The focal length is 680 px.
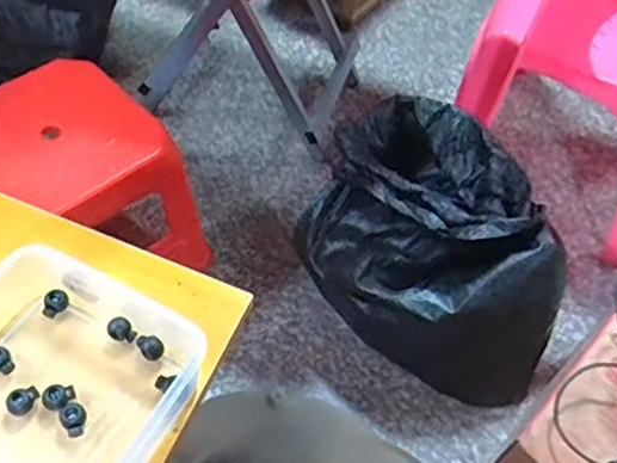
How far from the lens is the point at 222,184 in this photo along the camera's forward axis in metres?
1.204

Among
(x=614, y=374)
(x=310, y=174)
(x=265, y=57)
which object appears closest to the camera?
(x=614, y=374)

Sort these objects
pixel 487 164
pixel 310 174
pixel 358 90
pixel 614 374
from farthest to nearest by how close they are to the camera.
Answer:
1. pixel 358 90
2. pixel 310 174
3. pixel 487 164
4. pixel 614 374

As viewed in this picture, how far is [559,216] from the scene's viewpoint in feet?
3.959

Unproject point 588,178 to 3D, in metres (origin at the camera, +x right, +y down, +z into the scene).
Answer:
(0.516, -0.098, 1.278)

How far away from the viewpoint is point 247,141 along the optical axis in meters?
1.272

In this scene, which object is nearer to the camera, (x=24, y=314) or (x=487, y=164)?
(x=24, y=314)

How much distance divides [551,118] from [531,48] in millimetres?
460

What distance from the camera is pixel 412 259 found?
92.4 centimetres

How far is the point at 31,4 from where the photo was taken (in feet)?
3.934

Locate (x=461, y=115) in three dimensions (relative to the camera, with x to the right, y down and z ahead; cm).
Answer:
(23.1, -17.6, 104.0)

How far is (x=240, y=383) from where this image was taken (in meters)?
0.962

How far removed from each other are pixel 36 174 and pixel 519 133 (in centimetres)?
90.6

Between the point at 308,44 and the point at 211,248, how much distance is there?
1.915 feet

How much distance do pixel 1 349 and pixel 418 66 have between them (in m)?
1.200

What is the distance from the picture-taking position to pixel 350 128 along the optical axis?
101.2cm

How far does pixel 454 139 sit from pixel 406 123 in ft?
0.290

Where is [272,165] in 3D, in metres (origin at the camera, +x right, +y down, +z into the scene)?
(-0.065, -0.121, 1.236)

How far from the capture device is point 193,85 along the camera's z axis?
4.426 ft

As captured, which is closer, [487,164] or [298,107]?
[487,164]

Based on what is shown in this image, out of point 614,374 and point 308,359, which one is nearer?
point 614,374

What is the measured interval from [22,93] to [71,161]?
14.1 cm

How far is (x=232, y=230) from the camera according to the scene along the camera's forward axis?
1.141 m
